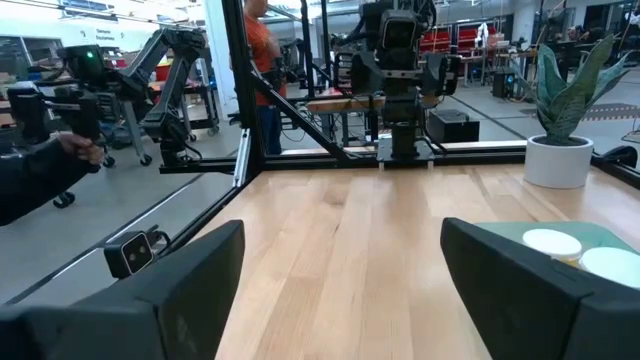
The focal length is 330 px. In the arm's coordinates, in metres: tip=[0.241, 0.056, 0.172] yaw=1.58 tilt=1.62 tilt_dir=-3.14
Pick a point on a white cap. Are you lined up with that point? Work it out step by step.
White cap: at (554, 243)
Spot straight below the gripper: below the picture
Error right in the picture ≈ 0.197 m
Error up in the picture ≈ 0.165 m
Picture right, in the arm's axes = (cos(yaw), sin(yaw)) = (cos(1.58), sin(1.58)) = (-0.009, 1.000)
Picture up, in the arm's axes = (-sin(yaw), cos(yaw)) = (-1.000, -0.009)
Move = error right * picture right + error up * picture up = 0.197 * (-0.009, 1.000) + 0.165 * (-1.000, -0.009) = (-0.167, 0.196) m
Target = tip + move = (0.241, 0.056) + (-0.167, 0.196) = (0.074, 0.252) m
Distance to move = sqrt((-0.167)^2 + 0.196^2) = 0.257 m
Lined up (within 0.02 m)? 0.257 >= 0.02, so no
